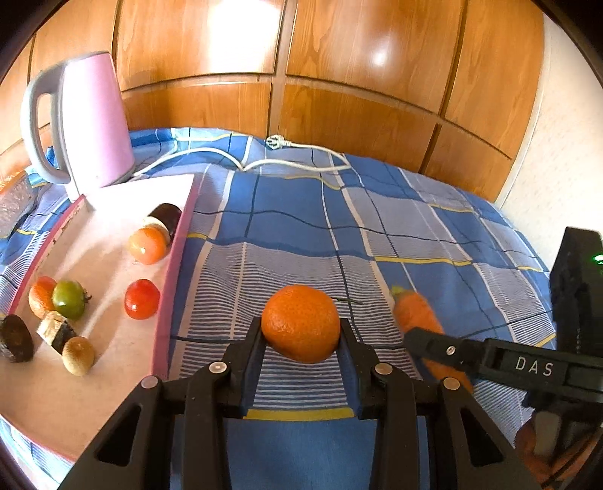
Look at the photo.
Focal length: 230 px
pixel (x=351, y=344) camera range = 92 mm
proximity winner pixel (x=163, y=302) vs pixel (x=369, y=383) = pixel (x=369, y=383)
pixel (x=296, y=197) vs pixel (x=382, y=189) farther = pixel (x=382, y=189)
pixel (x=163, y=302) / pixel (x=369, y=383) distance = 126 mm
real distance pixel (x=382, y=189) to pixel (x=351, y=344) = 343 mm
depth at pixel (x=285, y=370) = 140 mm
